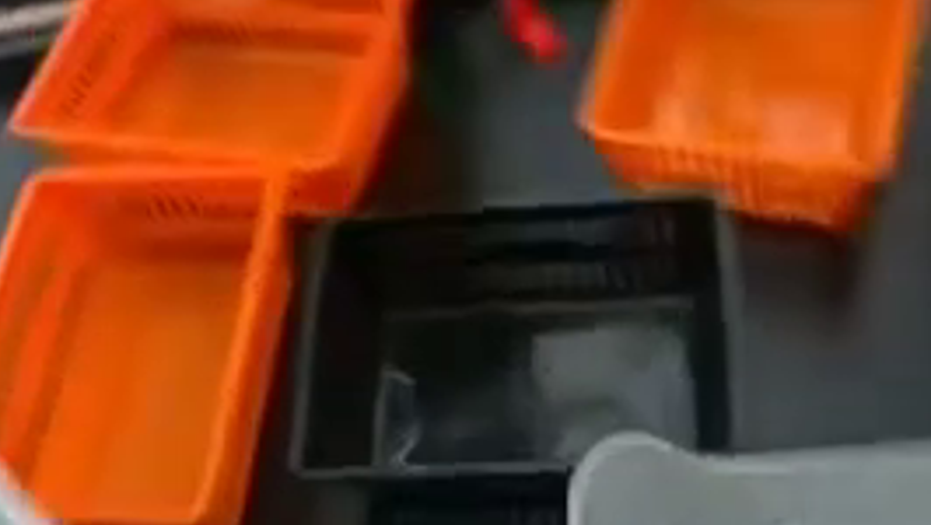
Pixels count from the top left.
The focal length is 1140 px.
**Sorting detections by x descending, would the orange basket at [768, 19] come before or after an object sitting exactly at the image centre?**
before

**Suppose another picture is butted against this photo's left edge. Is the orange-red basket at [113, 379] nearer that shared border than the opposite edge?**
yes

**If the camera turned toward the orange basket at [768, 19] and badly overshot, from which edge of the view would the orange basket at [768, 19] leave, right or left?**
left

